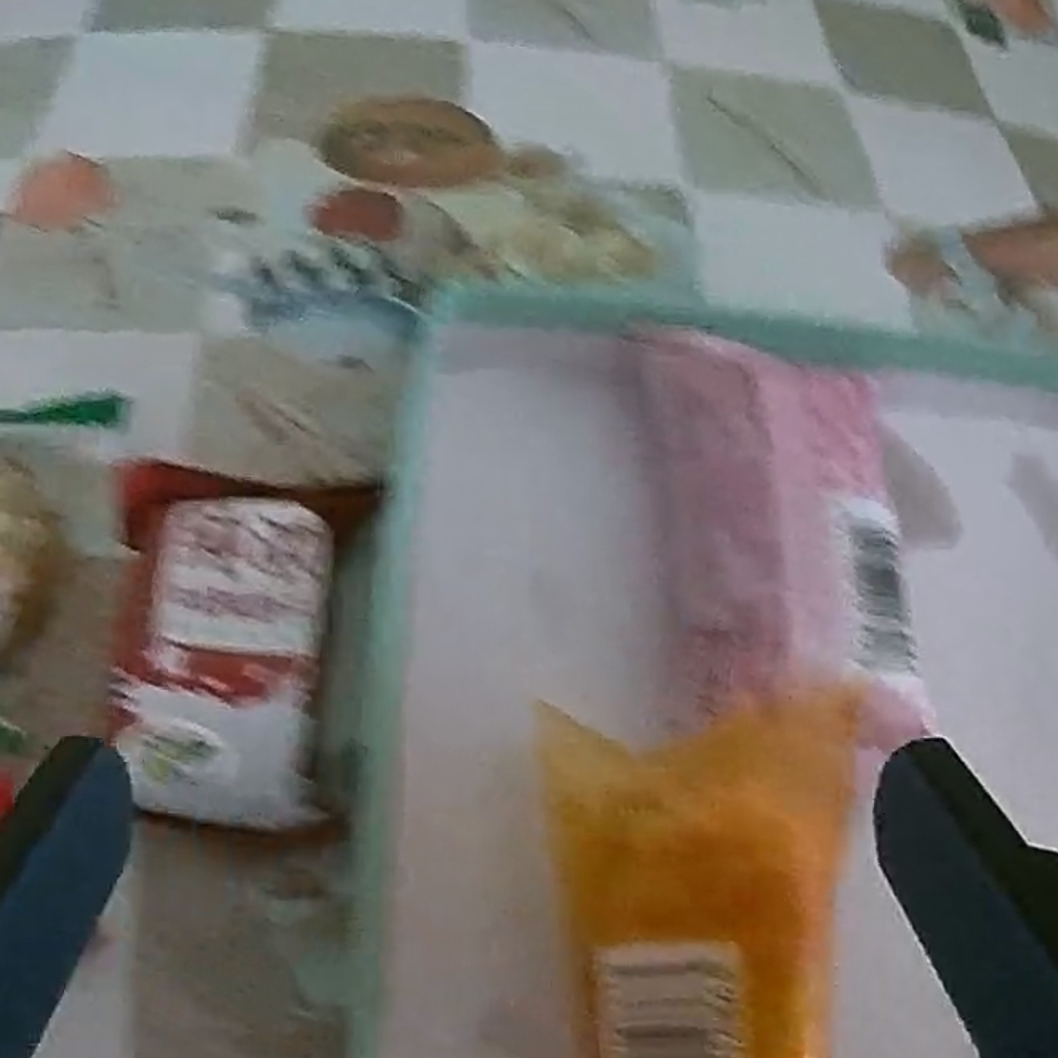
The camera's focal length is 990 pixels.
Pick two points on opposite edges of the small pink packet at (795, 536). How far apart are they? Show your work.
Physical size ≈ 5.1 cm
Opposite edges: (665, 555), (897, 523)
Size in pixels = √((897 - 665)² + (555 - 523)²) = 234 px
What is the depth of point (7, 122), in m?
0.269
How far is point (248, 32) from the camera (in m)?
0.295
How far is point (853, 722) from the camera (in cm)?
17.6
